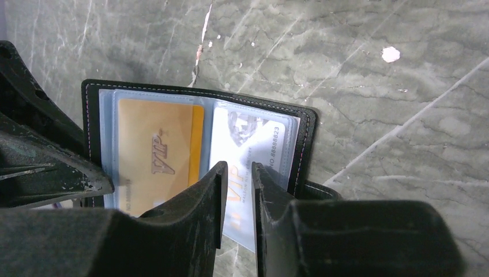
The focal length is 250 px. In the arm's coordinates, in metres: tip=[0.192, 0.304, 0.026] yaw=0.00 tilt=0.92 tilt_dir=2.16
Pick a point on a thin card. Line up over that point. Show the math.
Thin card: at (248, 135)
Where the gripper would land: (257, 162)
Offset right in the image ≈ -0.002 m
Offset up in the image ≈ 0.018 m
Image right, in the arm's axes = (cos(yaw), sin(yaw)) = (cos(0.00), sin(0.00)) = (1.000, 0.000)
Image up, in the arm's axes = (-sin(yaw), cos(yaw)) = (0.000, 1.000)
Move = offset right × image right + offset up × image up = -0.002 × (1.000, 0.000) + 0.018 × (0.000, 1.000) = (-0.002, 0.018) m
Goal = tip + move = (0.192, 0.304) + (-0.002, 0.018) = (0.190, 0.322) m
Length of the move = √((-0.002)² + 0.018²) = 0.018 m
Lined up already (within 0.02 m)? 0.018 < 0.02, so yes
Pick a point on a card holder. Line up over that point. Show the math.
Card holder: at (164, 130)
Where the gripper would land: (257, 162)
Offset right in the image ≈ -0.050 m
Offset up in the image ≈ 0.021 m
Image right, in the arm's axes = (cos(yaw), sin(yaw)) = (cos(0.00), sin(0.00)) = (1.000, 0.000)
Image up, in the arm's axes = (-sin(yaw), cos(yaw)) = (0.000, 1.000)
Move = offset right × image right + offset up × image up = -0.050 × (1.000, 0.000) + 0.021 × (0.000, 1.000) = (-0.050, 0.021) m
Goal = tip + move = (0.192, 0.304) + (-0.050, 0.021) = (0.142, 0.325) m
Length of the move = √((-0.050)² + 0.021²) = 0.054 m
Lined up already (within 0.02 m)? 0.054 ≥ 0.02, so no
